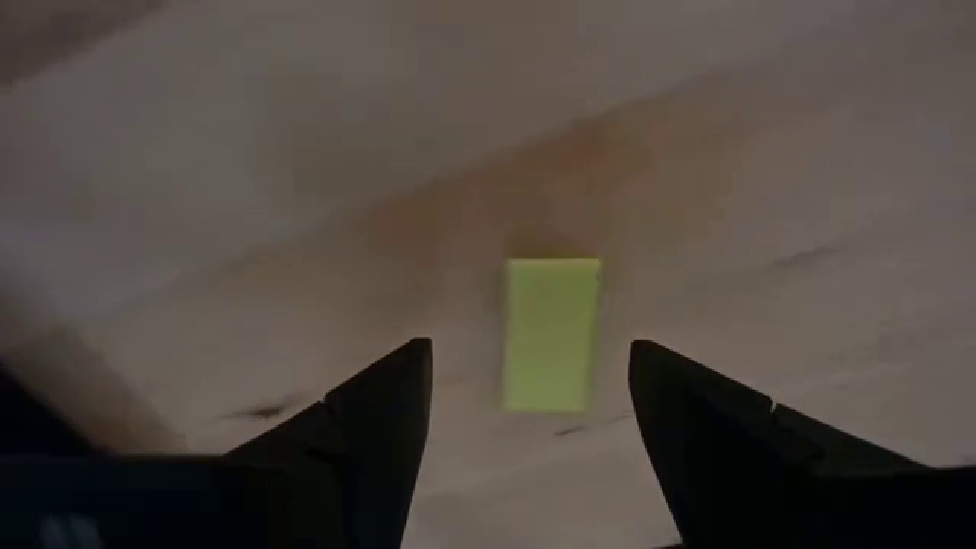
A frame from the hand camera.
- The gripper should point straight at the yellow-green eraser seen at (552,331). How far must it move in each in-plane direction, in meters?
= right by 0.005; up by 0.002
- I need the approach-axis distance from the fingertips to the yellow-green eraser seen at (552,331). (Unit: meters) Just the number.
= 0.013
